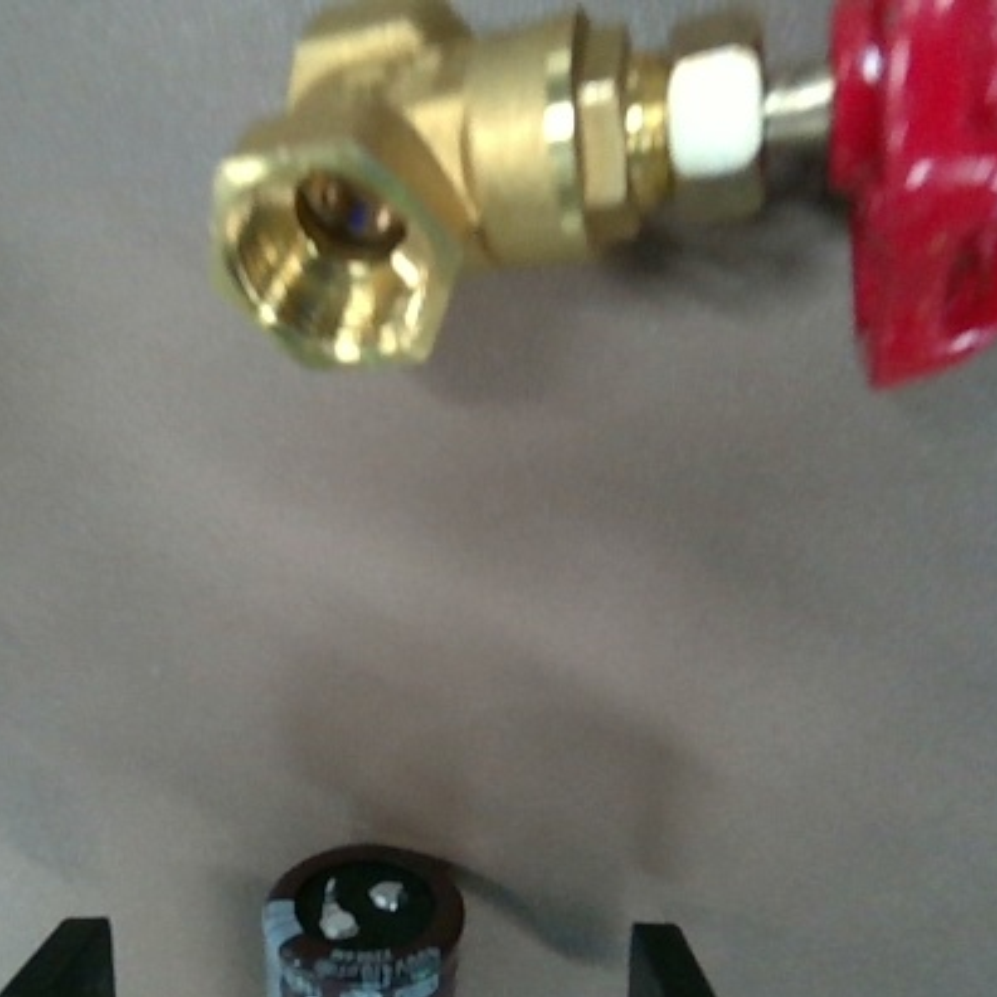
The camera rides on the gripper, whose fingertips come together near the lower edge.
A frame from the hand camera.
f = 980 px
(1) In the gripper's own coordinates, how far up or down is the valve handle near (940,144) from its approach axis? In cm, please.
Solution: Shift 10.4 cm up to line up.
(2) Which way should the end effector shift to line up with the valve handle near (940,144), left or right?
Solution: Right for the valve handle near (940,144).
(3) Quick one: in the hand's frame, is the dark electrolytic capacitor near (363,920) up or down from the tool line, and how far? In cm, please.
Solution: Nudge it 1.8 cm up.
